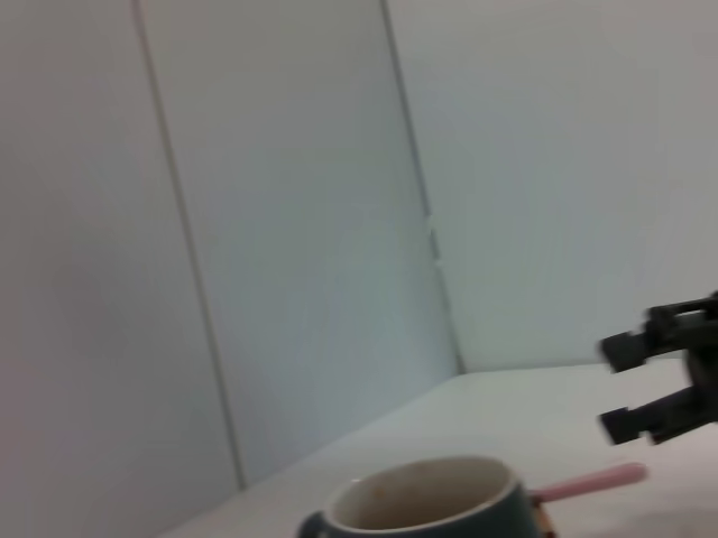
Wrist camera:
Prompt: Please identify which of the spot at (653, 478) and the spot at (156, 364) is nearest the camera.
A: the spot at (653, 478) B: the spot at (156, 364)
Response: A: the spot at (653, 478)

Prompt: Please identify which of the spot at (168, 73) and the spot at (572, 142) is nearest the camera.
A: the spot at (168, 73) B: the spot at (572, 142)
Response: A: the spot at (168, 73)

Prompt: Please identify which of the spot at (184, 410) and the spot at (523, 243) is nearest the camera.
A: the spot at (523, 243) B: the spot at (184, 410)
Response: B: the spot at (184, 410)

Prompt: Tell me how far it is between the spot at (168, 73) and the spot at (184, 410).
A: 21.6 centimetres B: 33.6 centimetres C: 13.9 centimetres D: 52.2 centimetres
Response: B: 33.6 centimetres

